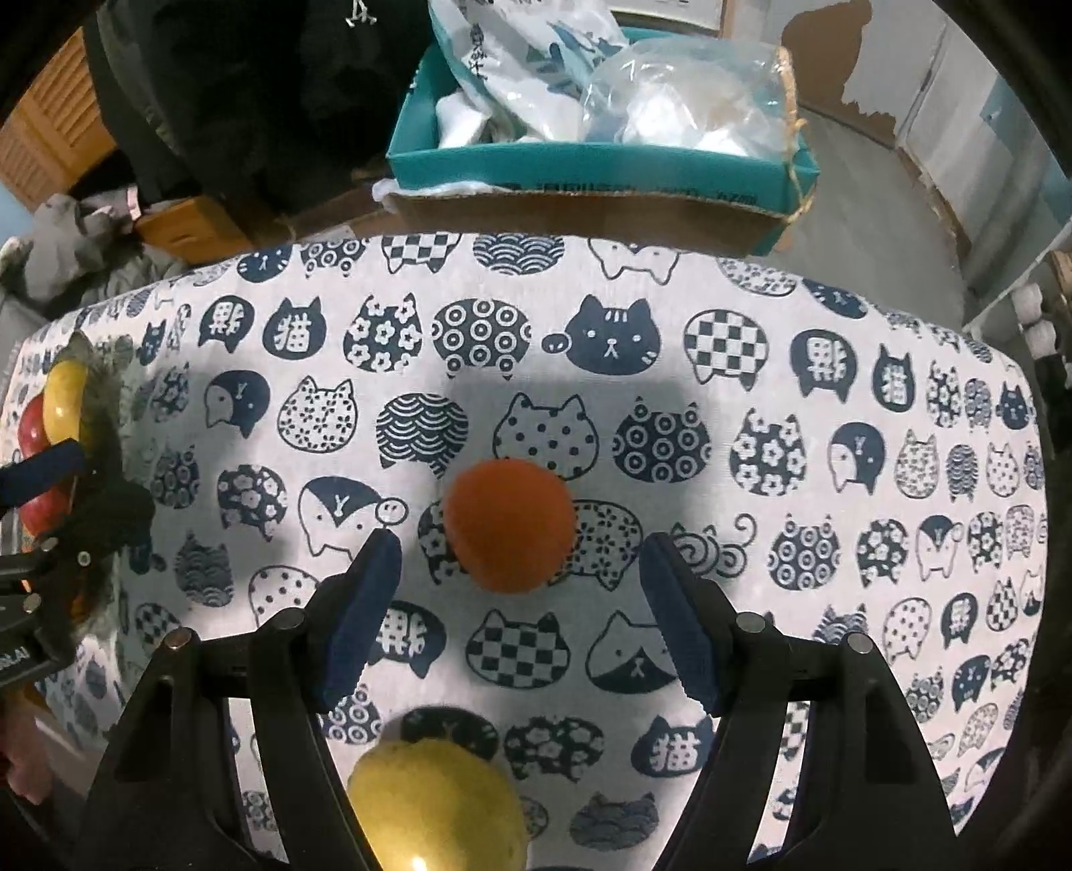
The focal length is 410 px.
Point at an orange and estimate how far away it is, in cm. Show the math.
Position in the image: (508, 512)
Opposite edges: (509, 459), (509, 592)
Size in the image = 592 - 459 = 133 px
Real size ≈ 4.4 cm
Distance = focal length · real size / size in the image = 410 · 4.4 / 133 = 13.6 cm
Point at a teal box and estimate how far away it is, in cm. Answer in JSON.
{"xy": [571, 167], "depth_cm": 25.5}
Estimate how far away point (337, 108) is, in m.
0.34
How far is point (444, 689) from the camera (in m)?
0.14
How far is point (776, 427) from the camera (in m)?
0.16
